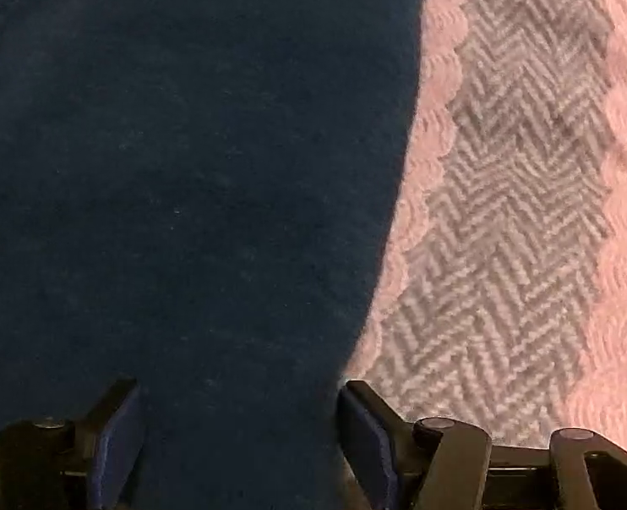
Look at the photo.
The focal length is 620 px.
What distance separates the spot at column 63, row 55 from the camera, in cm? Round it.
22
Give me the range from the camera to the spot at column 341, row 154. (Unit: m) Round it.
0.20
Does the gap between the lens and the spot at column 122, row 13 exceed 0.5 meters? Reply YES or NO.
NO
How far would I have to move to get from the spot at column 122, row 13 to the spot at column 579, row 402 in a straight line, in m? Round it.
0.21
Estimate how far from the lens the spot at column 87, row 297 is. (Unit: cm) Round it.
17
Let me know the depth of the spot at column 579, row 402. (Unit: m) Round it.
0.18
